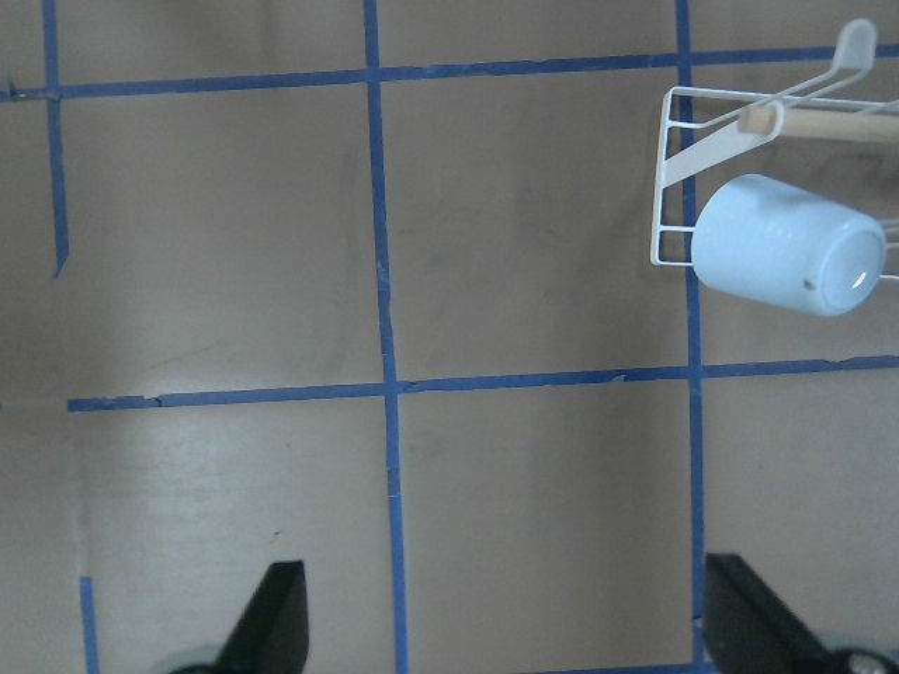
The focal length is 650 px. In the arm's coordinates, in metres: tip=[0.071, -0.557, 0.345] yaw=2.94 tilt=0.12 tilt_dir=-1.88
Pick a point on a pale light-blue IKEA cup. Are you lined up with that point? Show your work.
Pale light-blue IKEA cup: pixel (776, 245)
Going straight down, the gripper lands at: (464, 415)
Offset right in the image ≈ 0.171 m
Offset up in the image ≈ 0.107 m
Image right, in the arm's axes = (cos(yaw), sin(yaw)) = (cos(2.94), sin(2.94)) = (-0.980, 0.200)
Image up, in the arm's axes = (-sin(yaw), cos(yaw)) = (-0.200, -0.980)
Move = offset right × image right + offset up × image up = 0.171 × (-0.980, 0.200) + 0.107 × (-0.200, -0.980) = (-0.189, -0.071) m
Goal = tip + move = (0.071, -0.557) + (-0.189, -0.071) = (-0.118, -0.628) m
Distance to move = √((-0.189)² + (-0.071)²) = 0.202 m
Lined up (within 0.02 m)? 0.202 ≥ 0.02, so no
